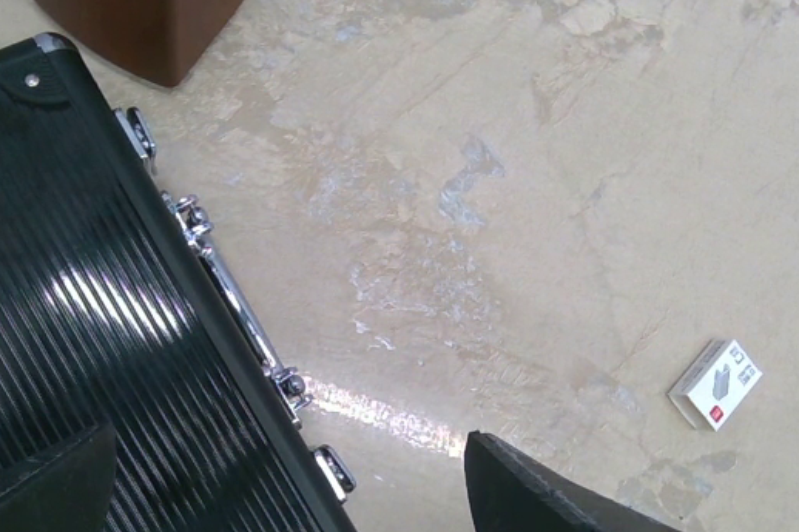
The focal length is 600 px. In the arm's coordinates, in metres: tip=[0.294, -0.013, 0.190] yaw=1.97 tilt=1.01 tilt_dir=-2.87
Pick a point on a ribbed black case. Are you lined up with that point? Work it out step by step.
Ribbed black case: at (16, 293)
Going straight down, the gripper lands at: (250, 442)
Gap right in the picture ≈ -0.098 m
Gap up in the picture ≈ 0.060 m
Picture right, in the arm's axes = (cos(yaw), sin(yaw)) = (cos(1.97), sin(1.97)) = (-0.389, 0.921)
Picture up, in the arm's axes = (-sin(yaw), cos(yaw)) = (-0.921, -0.389)
Move = gap right * picture right + gap up * picture up = -0.098 * (-0.389, 0.921) + 0.060 * (-0.921, -0.389) = (-0.017, -0.114) m
Target = tip + move = (0.294, -0.013) + (-0.017, -0.114) = (0.277, -0.127) m
Distance to move = sqrt((-0.017)^2 + (-0.114)^2) = 0.115 m
Lined up (within 0.02 m)? 0.115 >= 0.02, so no
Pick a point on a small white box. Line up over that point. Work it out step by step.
Small white box: at (722, 377)
Going straight down, the gripper lands at: (250, 442)
Gap right in the picture ≈ 0.295 m
Gap up in the picture ≈ 0.038 m
Picture right, in the arm's axes = (cos(yaw), sin(yaw)) = (cos(1.97), sin(1.97)) = (-0.389, 0.921)
Picture up, in the arm's axes = (-sin(yaw), cos(yaw)) = (-0.921, -0.389)
Move = gap right * picture right + gap up * picture up = 0.295 * (-0.389, 0.921) + 0.038 * (-0.921, -0.389) = (-0.150, 0.257) m
Target = tip + move = (0.294, -0.013) + (-0.150, 0.257) = (0.144, 0.244) m
Distance to move = sqrt((-0.150)^2 + 0.257^2) = 0.298 m
Already lined up (within 0.02 m)? 0.298 >= 0.02, so no
